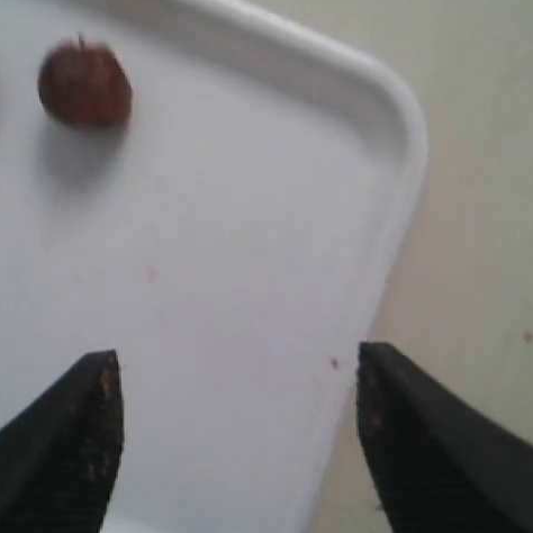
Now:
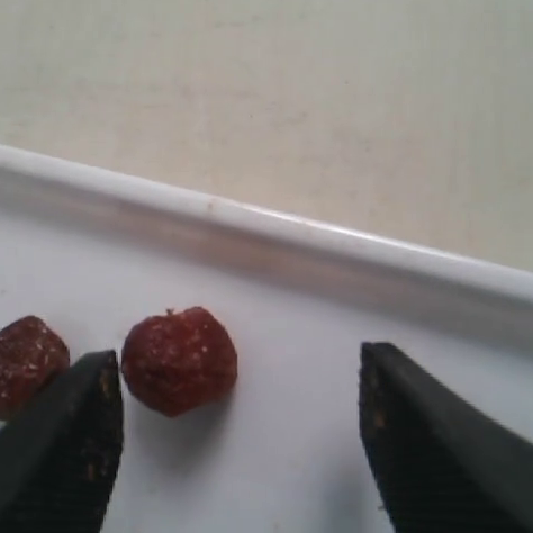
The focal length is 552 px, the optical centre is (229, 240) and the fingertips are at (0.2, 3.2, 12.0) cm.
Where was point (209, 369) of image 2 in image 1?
[111, 89]
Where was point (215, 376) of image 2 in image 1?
[115, 96]
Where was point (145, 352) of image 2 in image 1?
[60, 68]
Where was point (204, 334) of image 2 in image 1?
[107, 65]
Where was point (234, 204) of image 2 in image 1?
out of view
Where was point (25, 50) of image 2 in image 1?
out of view
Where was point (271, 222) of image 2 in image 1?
out of view
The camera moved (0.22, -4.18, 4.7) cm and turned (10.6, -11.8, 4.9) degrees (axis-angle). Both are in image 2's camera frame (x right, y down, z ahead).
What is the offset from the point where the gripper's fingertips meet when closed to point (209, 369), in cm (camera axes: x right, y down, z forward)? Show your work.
In image 1: (111, 89)
Lens distortion: small
Without the rotation = (111, 89) rotated by (-10.6, 11.8, -4.9) degrees = (221, 202)
Parallax in y = 202 - 369 = -167 px
Pixels from centre = 202 - 240 = -38 px
Depth = (focal length * move down - pixels from centre * move ahead) / parallax = (552 * (-4.18) - (-38) * 4.7) / (-167) = (-2307.36 - (-178.6)) / (-167) = -2128.76 / (-167) = 12.7 cm
Right of the camera = (x - centre x) * depth / focal length = (209 - 229) * 12.7 / 552 = -0.5 cm
Down from the camera = (y - centre y) * depth / focal length = (369 - 240) * 12.7 / 552 = 3.0 cm
Offset = (right, down, depth) - fingertips = (-0.5, 3.0, 12.7) - (0.2, 3.2, 12.0) = (-0.7, -0.2, 0.7) cm
Would the fingertips close on that exact spot? maybe
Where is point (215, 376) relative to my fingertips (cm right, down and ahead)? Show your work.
In image 1: (115, 96)
Lens distortion: small
Without the rotation = (115, 96) rotated by (-10.6, 11.8, -4.9) degrees = (225, 208)
Parallax in y = 208 - 376 = -168 px
Pixels from centre = 208 - 240 = -32 px
Depth = (focal length * move down - pixels from centre * move ahead) / parallax = (552 * (-4.18) - (-32) * 4.7) / (-168) = (-2307.36 - (-150.4)) / (-168) = -2156.96 / (-168) = 12.8 cm
Right of the camera = (x - centre x) * depth / focal length = (215 - 229) * 12.8 / 552 = -0.3 cm
Down from the camera = (y - centre y) * depth / focal length = (376 - 240) * 12.8 / 552 = 3.2 cm
Offset = (right, down, depth) - fingertips = (-0.3, 3.2, 12.8) - (0.2, 3.2, 12.0) = (-0.5, 0.0, 0.8) cm
Would the fingertips close on that exact spot? maybe
